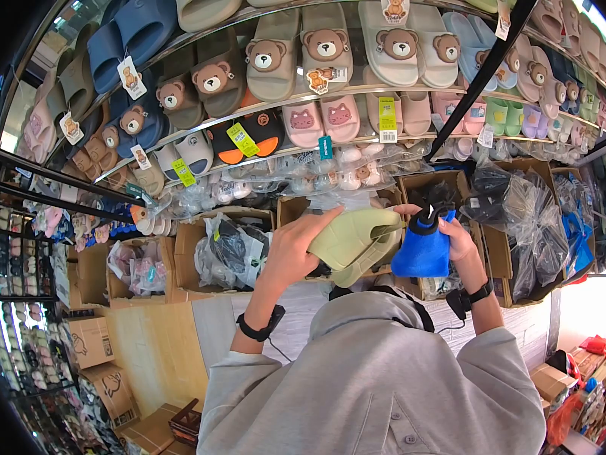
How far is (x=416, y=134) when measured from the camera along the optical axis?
2.134 ft

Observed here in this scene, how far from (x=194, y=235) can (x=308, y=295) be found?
85.8 centimetres

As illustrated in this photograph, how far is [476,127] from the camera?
599 millimetres

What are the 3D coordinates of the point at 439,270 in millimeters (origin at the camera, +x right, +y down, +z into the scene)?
(247, 78, 366)

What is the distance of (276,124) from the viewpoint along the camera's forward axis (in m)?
0.682

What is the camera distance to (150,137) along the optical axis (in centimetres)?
51.0

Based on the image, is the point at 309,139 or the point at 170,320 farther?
the point at 170,320

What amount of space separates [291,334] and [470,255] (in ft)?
4.543

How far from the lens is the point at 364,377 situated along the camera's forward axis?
0.251m

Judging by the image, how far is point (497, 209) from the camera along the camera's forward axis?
643 mm

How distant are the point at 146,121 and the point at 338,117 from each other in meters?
0.535

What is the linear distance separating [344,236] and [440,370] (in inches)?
10.30

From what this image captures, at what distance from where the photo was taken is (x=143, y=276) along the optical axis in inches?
43.74

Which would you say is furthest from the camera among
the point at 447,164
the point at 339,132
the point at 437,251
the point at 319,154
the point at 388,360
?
the point at 447,164

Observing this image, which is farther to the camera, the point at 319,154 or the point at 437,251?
the point at 319,154

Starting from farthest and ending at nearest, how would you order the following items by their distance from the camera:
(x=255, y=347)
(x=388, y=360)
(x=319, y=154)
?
(x=319, y=154) > (x=255, y=347) > (x=388, y=360)

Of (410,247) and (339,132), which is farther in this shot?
(339,132)

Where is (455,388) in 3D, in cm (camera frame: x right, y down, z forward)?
(19.5, 21.0, 19.9)

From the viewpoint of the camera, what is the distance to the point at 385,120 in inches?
24.22

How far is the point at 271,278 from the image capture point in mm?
374

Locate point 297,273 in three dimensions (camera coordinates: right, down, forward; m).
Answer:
(-0.008, 0.075, 0.373)

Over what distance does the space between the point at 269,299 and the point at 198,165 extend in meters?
0.594

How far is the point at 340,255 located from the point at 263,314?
0.176m
